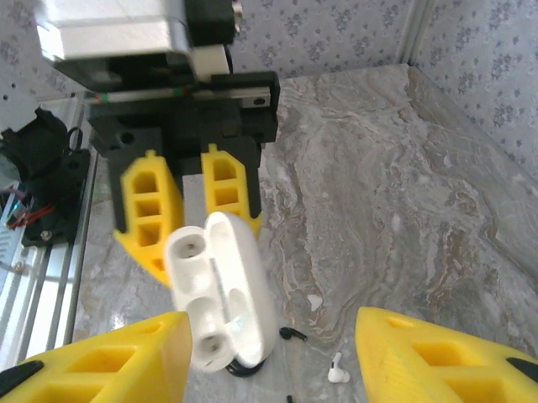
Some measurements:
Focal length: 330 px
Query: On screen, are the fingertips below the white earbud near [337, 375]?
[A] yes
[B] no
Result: B
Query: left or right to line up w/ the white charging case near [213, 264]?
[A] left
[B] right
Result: A
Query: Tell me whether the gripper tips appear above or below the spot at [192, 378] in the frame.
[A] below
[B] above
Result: B
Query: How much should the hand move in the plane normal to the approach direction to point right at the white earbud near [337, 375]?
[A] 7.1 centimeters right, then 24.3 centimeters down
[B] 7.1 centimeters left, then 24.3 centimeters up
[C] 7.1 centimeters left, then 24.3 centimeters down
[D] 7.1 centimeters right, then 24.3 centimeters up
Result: A
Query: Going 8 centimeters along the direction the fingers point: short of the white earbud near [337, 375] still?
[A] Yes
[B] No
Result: A
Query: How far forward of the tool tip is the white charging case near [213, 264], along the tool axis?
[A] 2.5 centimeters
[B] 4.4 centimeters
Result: B
